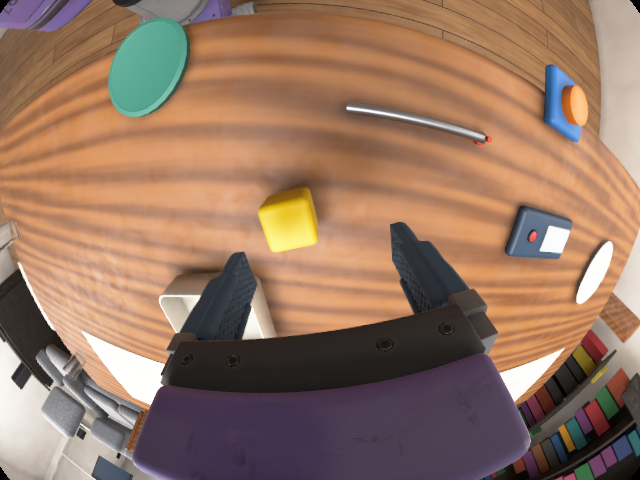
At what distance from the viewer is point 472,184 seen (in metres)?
0.228

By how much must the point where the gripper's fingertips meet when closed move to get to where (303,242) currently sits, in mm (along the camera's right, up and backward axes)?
(-14, 8, -54)

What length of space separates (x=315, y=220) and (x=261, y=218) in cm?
5.1

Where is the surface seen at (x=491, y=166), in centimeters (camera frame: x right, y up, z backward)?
(20.1, 8.6, -21.7)

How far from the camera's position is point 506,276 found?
287 mm

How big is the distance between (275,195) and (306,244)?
58 mm

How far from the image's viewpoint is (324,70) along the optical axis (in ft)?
0.594

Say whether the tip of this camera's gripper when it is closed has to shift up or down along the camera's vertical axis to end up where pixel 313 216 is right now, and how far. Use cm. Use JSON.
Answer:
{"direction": "up", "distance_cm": 3.2}

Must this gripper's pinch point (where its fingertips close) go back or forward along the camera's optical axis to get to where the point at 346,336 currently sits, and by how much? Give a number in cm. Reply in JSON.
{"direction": "back", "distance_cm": 9.1}

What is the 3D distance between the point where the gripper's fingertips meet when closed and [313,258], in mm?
115

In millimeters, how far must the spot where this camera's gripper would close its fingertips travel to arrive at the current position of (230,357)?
99

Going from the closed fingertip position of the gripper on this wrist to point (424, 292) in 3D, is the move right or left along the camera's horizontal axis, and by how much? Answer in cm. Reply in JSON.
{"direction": "right", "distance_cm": 4.2}

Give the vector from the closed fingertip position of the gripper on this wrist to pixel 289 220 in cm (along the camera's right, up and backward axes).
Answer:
(-2.5, 2.7, -4.5)

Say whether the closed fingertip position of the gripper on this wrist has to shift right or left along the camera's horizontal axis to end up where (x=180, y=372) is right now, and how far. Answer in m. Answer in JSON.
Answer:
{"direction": "left", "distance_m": 0.043}

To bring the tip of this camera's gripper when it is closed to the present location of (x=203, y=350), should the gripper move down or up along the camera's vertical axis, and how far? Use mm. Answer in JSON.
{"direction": "down", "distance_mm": 25}

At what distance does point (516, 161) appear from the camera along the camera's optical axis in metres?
0.212

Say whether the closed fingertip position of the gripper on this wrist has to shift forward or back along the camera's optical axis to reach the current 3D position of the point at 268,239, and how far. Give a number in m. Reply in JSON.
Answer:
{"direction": "forward", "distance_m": 0.054}

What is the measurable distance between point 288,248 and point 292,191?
0.178ft

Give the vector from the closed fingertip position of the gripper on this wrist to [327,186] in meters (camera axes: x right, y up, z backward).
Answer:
(0.008, 0.064, -0.079)

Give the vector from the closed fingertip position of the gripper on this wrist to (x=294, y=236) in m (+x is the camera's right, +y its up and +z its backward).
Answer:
(-0.022, 0.014, -0.052)
